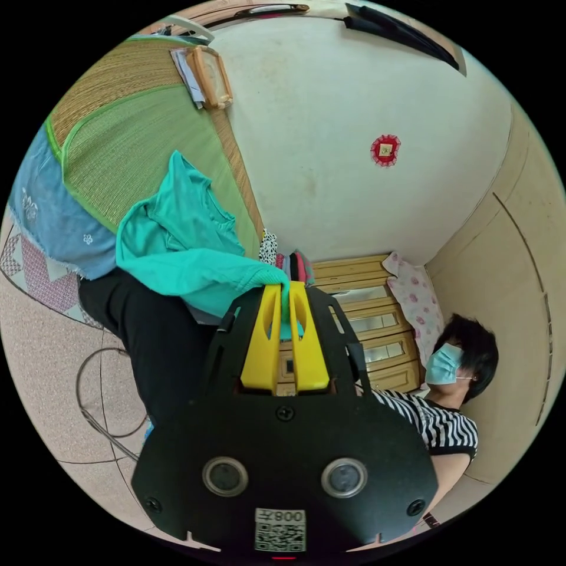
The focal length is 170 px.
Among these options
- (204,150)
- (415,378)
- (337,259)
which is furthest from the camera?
(337,259)

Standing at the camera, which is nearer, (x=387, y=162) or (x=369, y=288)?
(x=387, y=162)

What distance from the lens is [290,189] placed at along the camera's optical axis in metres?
1.256

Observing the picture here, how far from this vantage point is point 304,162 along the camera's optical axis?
3.386ft

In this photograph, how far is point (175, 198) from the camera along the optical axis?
350mm

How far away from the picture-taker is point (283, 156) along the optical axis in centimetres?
98.6

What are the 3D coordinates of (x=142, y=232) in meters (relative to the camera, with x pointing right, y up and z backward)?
(-0.312, 0.121, -0.267)

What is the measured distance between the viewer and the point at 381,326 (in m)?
1.773

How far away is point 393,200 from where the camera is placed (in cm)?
130.8

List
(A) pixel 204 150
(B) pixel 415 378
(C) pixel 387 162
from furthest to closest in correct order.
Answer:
(B) pixel 415 378 > (C) pixel 387 162 > (A) pixel 204 150

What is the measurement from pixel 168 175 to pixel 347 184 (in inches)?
53.42

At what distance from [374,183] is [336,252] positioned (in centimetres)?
102.4

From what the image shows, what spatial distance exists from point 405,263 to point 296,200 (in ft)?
5.821

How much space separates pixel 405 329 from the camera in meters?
1.693

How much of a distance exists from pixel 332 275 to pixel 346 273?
19.9 centimetres

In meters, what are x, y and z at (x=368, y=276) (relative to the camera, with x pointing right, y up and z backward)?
(1.078, 0.151, -2.012)

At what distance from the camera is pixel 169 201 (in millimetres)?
328

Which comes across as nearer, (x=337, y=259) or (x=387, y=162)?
(x=387, y=162)

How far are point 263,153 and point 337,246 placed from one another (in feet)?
4.493

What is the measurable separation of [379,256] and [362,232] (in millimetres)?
599

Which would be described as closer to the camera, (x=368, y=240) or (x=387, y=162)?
(x=387, y=162)

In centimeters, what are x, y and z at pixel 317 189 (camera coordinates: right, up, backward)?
(26.7, 84.3, -126.0)

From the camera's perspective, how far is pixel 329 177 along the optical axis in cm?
115.5
